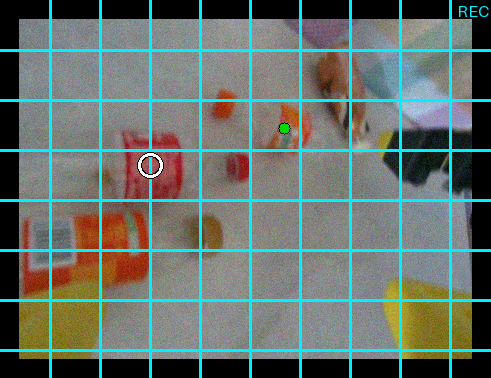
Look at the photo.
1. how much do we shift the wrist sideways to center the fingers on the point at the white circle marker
Left: 7.1 centimeters
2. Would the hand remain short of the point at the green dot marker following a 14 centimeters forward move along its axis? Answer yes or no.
Yes
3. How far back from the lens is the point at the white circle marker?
21.6 centimeters
